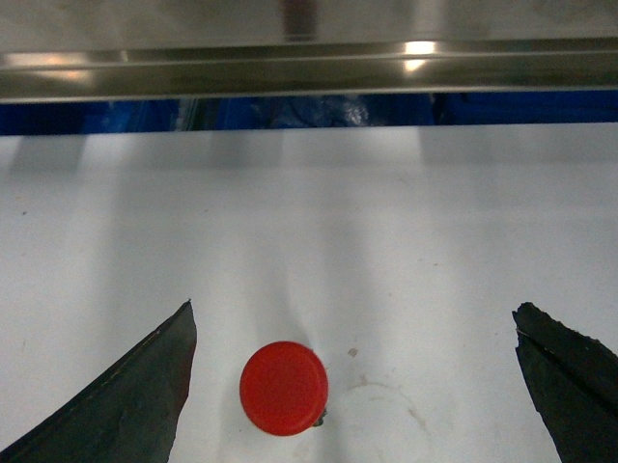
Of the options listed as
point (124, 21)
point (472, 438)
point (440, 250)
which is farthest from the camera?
point (440, 250)

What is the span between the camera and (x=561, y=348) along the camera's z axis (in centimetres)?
8.4

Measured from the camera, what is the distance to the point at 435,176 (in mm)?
288

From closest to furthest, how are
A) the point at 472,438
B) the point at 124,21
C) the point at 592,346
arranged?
the point at 592,346 → the point at 124,21 → the point at 472,438

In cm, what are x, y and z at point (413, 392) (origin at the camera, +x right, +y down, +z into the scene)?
(5.8, 8.9, 23.0)

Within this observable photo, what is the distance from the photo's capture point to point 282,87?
0.719ft

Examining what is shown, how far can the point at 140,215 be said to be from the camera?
281 millimetres

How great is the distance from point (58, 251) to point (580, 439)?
0.303 metres

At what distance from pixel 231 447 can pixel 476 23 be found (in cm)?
25.4

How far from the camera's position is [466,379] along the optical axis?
9.13 inches

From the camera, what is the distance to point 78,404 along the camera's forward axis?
0.066 meters

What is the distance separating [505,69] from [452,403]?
190 mm

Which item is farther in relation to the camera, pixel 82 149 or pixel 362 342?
pixel 82 149

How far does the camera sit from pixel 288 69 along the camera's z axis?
0.213 meters

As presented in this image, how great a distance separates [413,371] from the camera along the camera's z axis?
234 millimetres

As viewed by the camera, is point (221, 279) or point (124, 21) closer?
point (124, 21)

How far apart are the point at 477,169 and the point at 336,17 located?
16.4 centimetres

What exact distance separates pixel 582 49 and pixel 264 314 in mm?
229

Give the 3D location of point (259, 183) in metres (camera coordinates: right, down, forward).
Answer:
(-0.041, -0.043, 0.288)

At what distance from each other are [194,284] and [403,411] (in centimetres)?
15.2

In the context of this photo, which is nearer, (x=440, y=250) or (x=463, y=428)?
(x=463, y=428)

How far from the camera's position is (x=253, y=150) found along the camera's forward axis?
0.987 ft

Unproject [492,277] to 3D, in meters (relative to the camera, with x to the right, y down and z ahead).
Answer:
(0.117, 0.023, 0.257)
